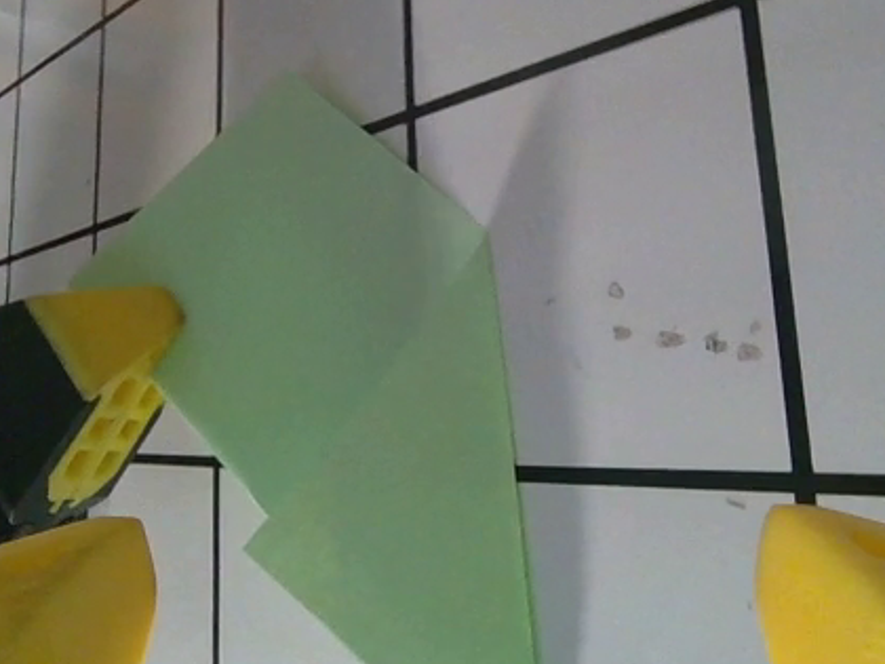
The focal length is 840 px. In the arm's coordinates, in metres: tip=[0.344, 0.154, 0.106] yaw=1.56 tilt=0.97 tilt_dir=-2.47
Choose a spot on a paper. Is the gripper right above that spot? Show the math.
Paper: pixel (336, 355)
Going straight down, the gripper lands at: (780, 503)
Offset right in the picture ~ -0.115 m
Offset up in the picture ~ 0.038 m
Picture right, in the arm's axes = (cos(yaw), sin(yaw)) = (cos(1.56), sin(1.56)) = (0.011, 1.000)
Picture up, in the arm's axes = (-sin(yaw), cos(yaw)) = (-1.000, 0.011)
Move = offset right * picture right + offset up * picture up = -0.115 * (0.011, 1.000) + 0.038 * (-1.000, 0.011) = (-0.039, -0.115) m
Goal = tip + move = (0.344, 0.154) + (-0.039, -0.115) = (0.305, 0.039) m
Length of the move = sqrt((-0.039)**2 + (-0.115)**2) = 0.121 m
Lined up (within 0.02 m)? 0.121 >= 0.02, so no
